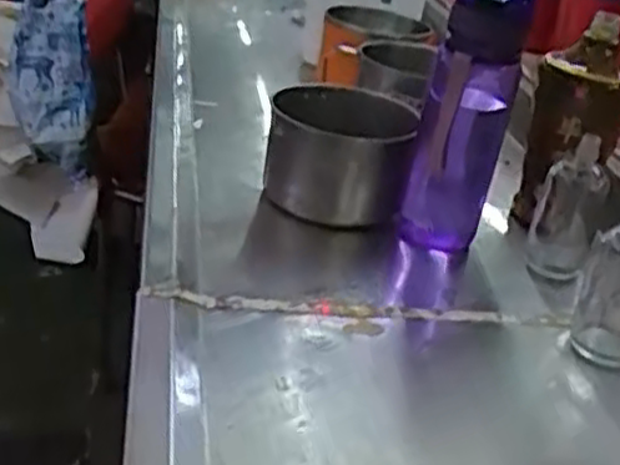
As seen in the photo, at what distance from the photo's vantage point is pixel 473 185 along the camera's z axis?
29.24 inches

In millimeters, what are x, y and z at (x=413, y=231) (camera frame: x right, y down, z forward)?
(89, -1, 746)

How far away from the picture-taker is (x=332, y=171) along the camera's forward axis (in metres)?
0.736

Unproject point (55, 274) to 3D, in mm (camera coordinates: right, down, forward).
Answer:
(-521, 86, 1810)

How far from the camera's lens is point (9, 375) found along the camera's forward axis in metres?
1.808

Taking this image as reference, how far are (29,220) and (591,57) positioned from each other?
1310mm

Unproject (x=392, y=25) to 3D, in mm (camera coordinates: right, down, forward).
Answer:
(105, -264, 1091)

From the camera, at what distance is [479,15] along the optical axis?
0.652m

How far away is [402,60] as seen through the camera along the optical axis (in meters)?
0.992

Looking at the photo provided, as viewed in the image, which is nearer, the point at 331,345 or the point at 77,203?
the point at 331,345

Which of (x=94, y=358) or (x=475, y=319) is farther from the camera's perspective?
(x=94, y=358)

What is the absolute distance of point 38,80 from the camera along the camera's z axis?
1.184m

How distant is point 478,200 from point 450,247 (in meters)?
0.053

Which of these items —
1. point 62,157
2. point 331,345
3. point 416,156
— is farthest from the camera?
point 62,157

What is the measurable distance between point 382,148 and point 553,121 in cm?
17.0

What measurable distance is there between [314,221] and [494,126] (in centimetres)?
18.1

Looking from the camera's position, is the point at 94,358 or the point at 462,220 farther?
the point at 94,358

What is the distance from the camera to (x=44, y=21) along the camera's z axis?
1157 mm

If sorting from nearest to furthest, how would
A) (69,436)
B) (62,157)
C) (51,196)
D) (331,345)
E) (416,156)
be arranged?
1. (331,345)
2. (416,156)
3. (69,436)
4. (62,157)
5. (51,196)

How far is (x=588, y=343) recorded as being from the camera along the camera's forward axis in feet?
2.109

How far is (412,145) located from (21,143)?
103.1 cm

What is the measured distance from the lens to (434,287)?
2.351 ft

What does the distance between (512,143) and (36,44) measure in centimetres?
63.8
